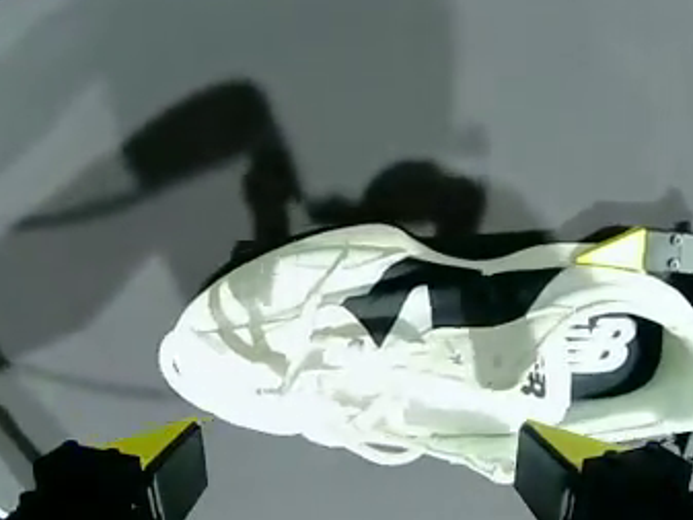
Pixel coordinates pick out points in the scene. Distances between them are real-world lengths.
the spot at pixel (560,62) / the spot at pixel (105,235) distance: 12.5 in.
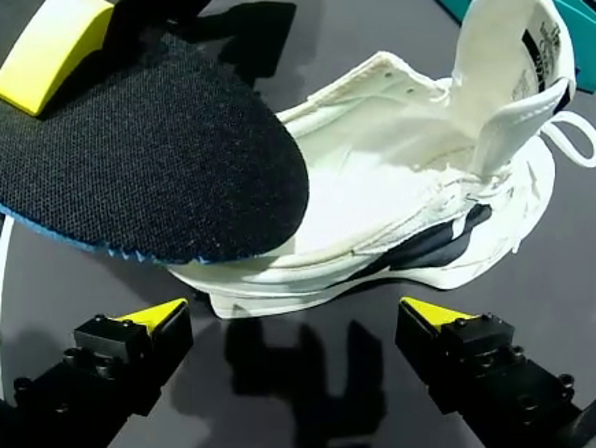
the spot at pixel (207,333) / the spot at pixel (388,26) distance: 15.9 in.
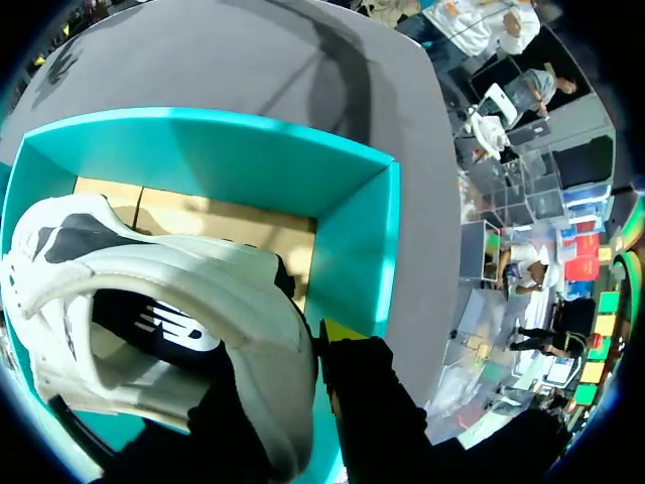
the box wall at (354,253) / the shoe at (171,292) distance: 4.5 in.
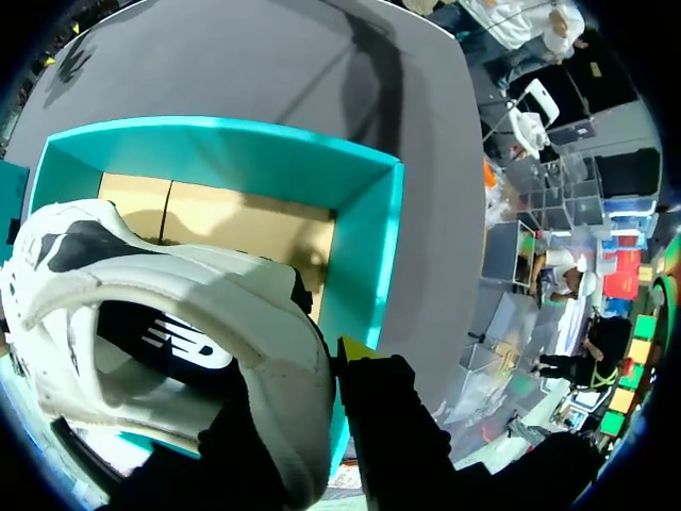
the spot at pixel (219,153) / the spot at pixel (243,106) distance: 6.0 in.
